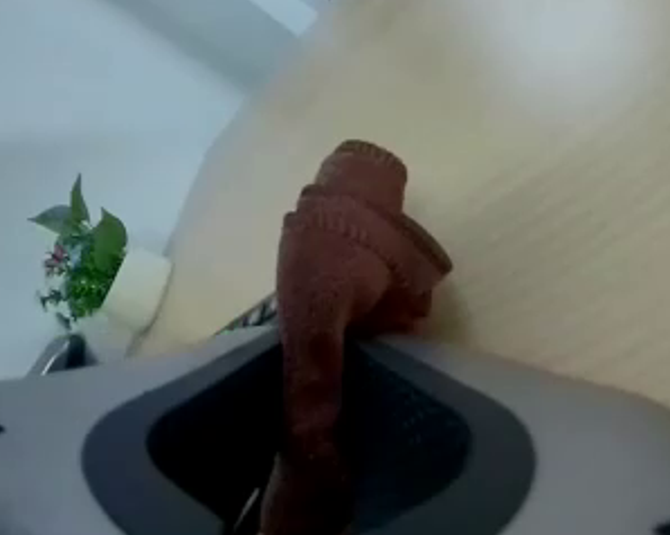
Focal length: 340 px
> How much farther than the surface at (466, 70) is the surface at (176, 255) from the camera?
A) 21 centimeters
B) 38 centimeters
B)
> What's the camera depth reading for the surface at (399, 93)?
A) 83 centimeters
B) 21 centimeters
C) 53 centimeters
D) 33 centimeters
B)
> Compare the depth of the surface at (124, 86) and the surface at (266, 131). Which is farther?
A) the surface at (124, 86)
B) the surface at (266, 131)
A)
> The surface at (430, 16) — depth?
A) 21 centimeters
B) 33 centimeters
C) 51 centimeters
A)
